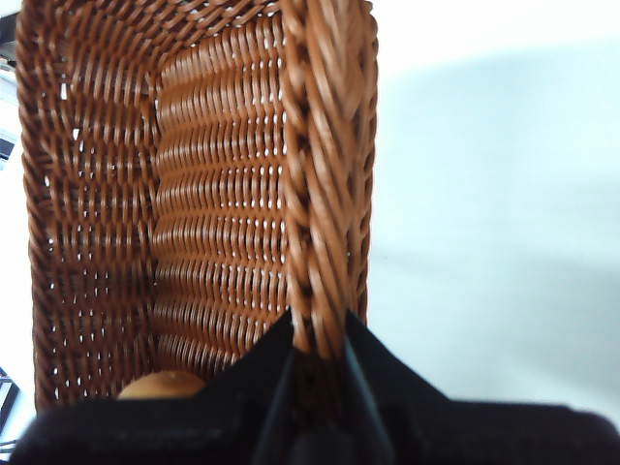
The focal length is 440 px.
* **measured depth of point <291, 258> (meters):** 0.109
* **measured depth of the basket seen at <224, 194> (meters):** 0.208
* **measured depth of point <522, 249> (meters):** 0.280
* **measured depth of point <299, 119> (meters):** 0.107
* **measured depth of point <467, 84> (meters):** 0.342
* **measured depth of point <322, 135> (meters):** 0.105
